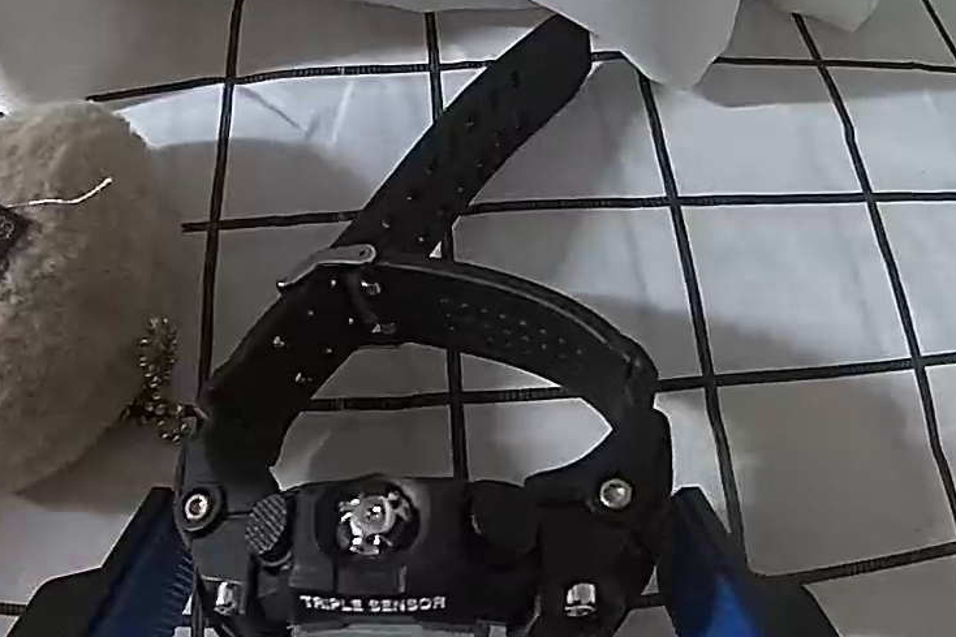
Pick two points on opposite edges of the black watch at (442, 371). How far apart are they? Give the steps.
Actual size: about 6.2 cm
Endpoints: (201, 422), (625, 334)
Size in pixels = sqrt((625 - 201)^2 + (422 - 334)^2) = 433 px
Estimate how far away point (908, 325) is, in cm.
14.4
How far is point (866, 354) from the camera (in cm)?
14.2
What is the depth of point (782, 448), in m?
0.14
